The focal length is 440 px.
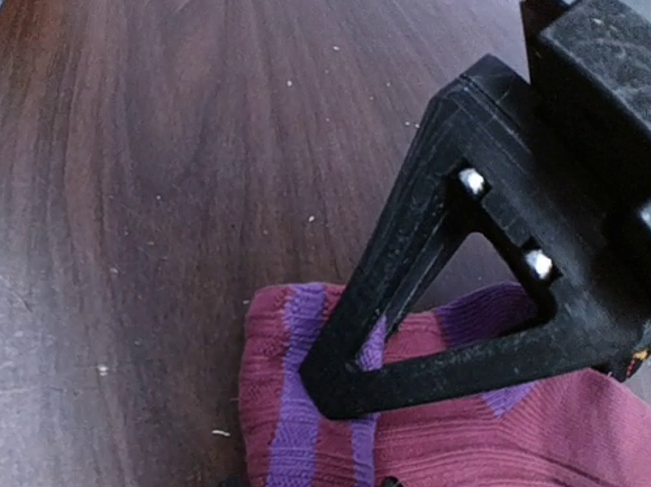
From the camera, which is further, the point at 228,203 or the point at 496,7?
the point at 496,7

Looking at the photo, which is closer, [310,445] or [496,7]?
[310,445]

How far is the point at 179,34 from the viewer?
0.173m

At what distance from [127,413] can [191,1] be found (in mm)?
188

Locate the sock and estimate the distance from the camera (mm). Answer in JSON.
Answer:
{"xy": [507, 474], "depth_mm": 123}

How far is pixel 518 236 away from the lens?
7.8 centimetres

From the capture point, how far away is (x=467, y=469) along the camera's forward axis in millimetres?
118

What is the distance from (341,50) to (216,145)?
0.342ft

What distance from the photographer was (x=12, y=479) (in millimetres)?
75

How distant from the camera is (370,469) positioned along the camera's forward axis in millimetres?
101

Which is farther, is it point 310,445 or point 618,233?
point 310,445

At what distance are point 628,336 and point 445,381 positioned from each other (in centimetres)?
3.8

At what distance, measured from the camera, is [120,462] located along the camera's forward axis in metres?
0.089

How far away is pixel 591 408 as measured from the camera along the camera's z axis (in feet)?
0.492

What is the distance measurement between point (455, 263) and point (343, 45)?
0.129 meters

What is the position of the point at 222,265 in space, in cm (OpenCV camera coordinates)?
(-3.0, 0.6, 12.7)

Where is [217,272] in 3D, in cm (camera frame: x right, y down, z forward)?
(-3.1, 0.8, 12.6)

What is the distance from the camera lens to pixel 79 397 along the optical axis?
0.302 ft
